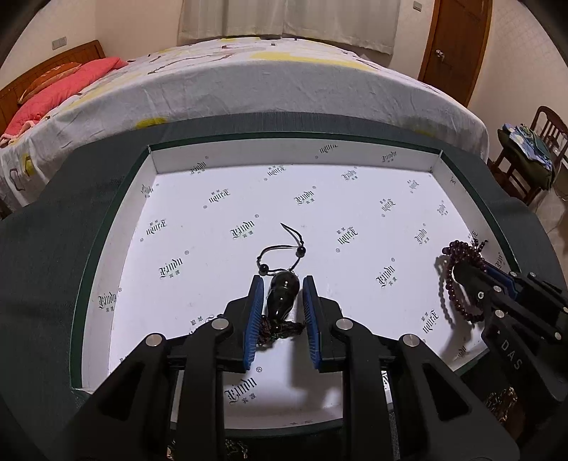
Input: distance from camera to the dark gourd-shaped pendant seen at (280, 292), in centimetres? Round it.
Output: 11cm
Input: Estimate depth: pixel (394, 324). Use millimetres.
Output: 119mm
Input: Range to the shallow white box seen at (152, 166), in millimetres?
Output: 182mm
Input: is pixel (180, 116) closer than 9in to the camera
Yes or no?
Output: no
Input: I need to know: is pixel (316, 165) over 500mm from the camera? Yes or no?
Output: no
